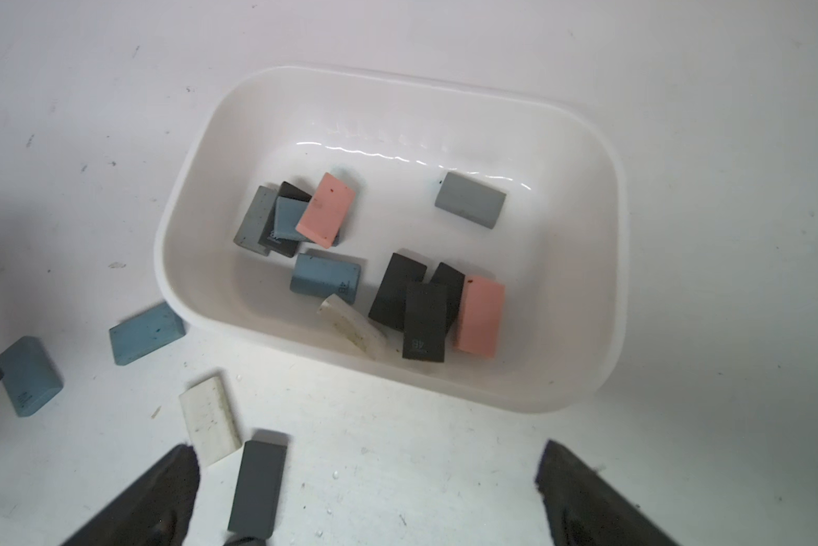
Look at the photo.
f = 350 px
**Is the storage box @ x=615, y=255 right of the gripper or left of it?**
Right.

**As seen by the hand camera, should the hand move up or down to line up on the storage box @ x=615, y=255?**
Up.

**Measured only along the gripper's pointing direction, how far away from the fingertips is the storage box @ x=615, y=255? Use millimetres.**
101 mm.

